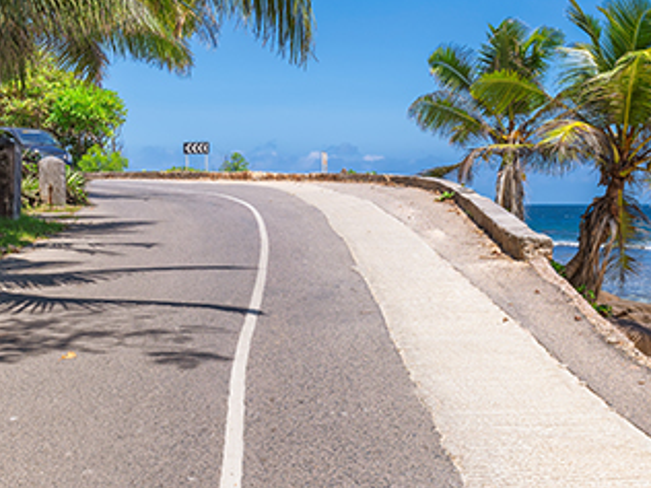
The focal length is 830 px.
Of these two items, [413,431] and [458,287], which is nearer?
[413,431]

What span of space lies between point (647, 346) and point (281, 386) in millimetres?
7425

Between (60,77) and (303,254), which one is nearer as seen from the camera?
(303,254)

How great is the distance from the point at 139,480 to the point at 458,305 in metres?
5.54

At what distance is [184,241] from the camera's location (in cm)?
1436

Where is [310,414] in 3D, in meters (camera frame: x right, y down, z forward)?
(-0.12, 1.12, 5.56)

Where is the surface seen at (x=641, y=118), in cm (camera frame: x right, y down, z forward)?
(520, -211, 1398)

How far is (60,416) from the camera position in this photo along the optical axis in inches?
212

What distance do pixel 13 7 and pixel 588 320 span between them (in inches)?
281

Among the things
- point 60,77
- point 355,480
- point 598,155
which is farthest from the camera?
point 60,77

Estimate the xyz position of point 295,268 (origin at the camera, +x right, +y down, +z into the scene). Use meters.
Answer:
(-0.44, 0.33, 11.59)

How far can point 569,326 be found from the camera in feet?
28.1

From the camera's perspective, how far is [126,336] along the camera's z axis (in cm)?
766

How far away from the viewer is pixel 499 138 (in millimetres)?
22582

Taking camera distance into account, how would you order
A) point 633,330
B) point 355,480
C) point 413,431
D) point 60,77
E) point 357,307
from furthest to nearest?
point 60,77 → point 633,330 → point 357,307 → point 413,431 → point 355,480

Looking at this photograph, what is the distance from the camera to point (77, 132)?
1372 inches

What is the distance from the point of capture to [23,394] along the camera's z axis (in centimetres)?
586

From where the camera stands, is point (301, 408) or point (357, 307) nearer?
point (301, 408)

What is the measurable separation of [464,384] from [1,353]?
152 inches

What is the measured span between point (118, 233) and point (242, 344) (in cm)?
854

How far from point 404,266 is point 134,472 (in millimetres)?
7621

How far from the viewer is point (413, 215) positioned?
17.3 m

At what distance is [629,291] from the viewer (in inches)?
1184
